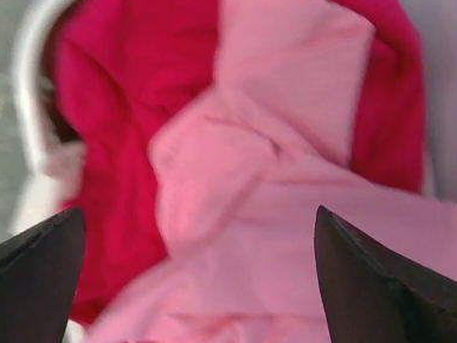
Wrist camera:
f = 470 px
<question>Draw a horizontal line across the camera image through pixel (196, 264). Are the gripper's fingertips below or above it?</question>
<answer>Above.</answer>
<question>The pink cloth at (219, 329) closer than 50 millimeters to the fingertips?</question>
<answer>Nope.</answer>
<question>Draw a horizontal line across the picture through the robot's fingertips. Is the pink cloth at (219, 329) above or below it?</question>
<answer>Below.</answer>
